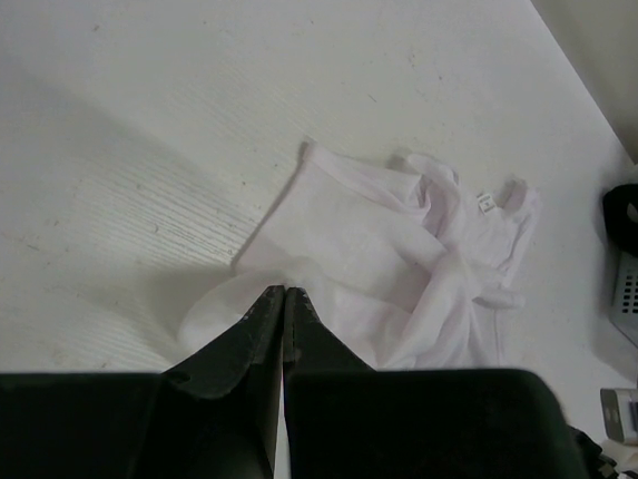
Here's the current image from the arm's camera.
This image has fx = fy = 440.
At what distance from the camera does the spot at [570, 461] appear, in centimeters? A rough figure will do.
3

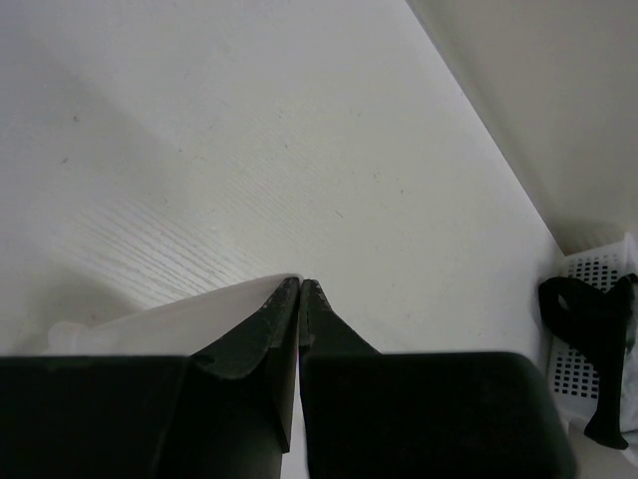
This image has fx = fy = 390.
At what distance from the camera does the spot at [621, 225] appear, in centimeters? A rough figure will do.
66

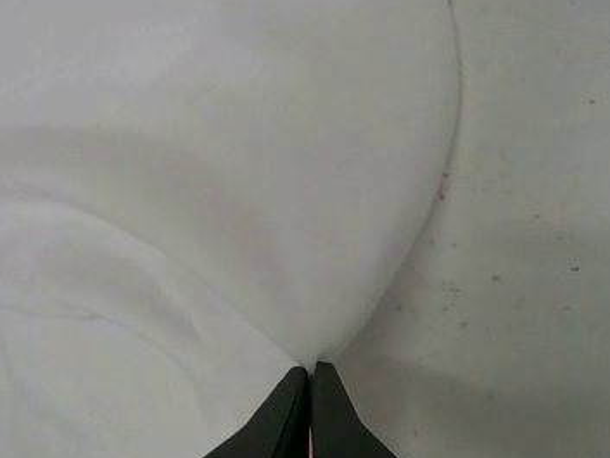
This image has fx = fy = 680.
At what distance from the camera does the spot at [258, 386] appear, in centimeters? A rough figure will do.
21

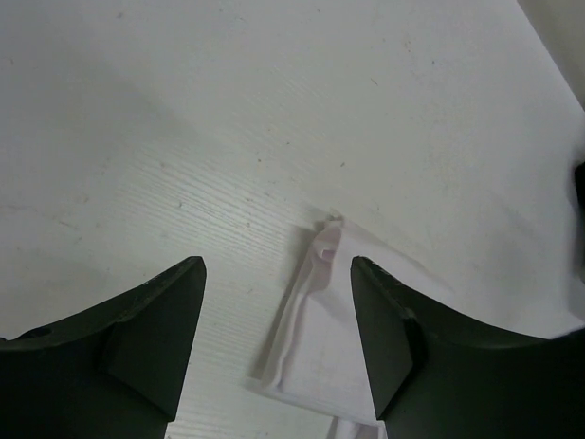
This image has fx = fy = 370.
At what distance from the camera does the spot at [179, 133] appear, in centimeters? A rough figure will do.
23

